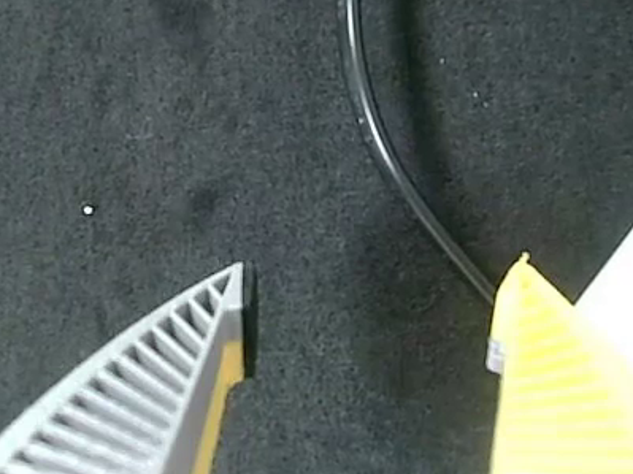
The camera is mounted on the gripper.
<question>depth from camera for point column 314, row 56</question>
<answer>Close to 15.2 centimeters.</answer>
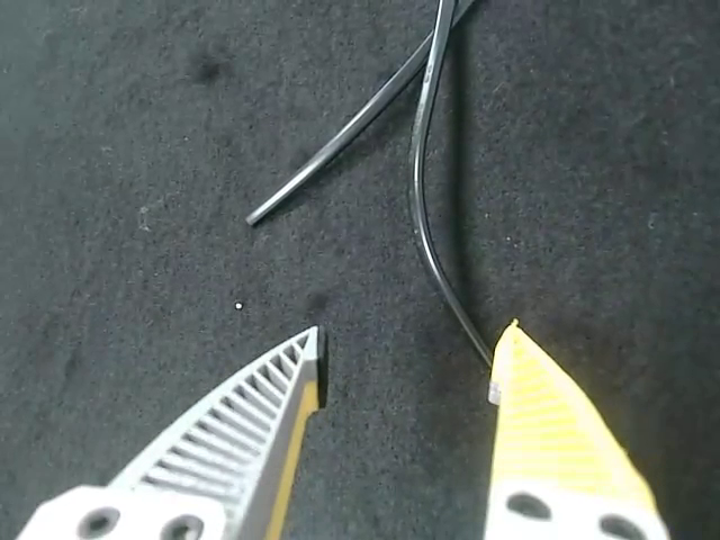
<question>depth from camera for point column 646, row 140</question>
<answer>Close to 14.0 centimeters.</answer>
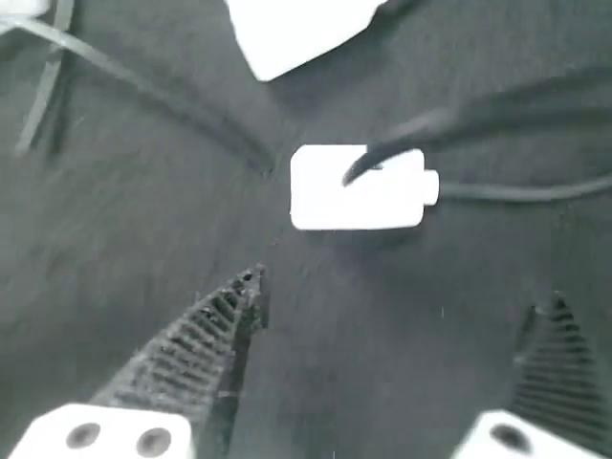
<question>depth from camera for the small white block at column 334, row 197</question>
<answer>Close to 15.7 centimeters.</answer>
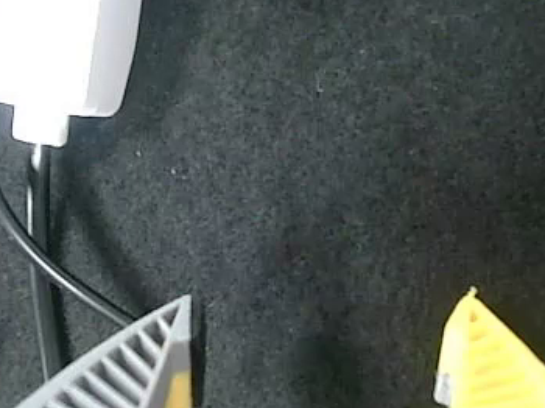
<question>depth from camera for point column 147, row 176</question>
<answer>Close to 15.4 centimeters.</answer>
